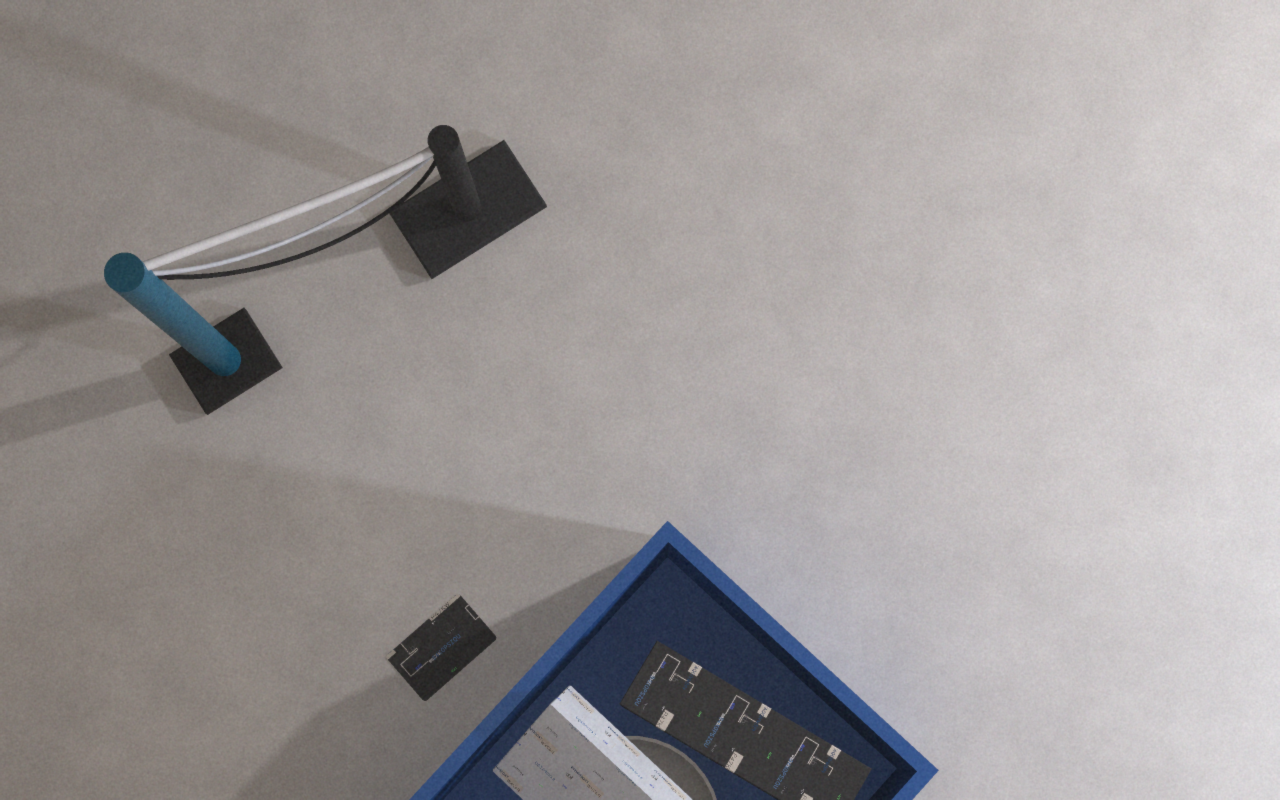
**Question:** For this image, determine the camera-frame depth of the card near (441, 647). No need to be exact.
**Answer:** 2.1 m or so.

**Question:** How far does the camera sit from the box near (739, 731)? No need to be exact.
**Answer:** That's 1.9 m.

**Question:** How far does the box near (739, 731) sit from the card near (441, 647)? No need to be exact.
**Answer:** Somewhere around 0.3 m.

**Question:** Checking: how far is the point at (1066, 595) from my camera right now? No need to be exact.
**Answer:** Estimated at 2.1 m.

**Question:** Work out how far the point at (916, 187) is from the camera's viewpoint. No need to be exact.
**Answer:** Around 2.2 m.

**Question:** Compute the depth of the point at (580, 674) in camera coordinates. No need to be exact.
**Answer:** It's 2.1 m away.

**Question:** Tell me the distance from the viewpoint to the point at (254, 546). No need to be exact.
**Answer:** Depth: 2.1 m.

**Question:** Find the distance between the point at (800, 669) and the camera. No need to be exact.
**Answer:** 2.0 m.

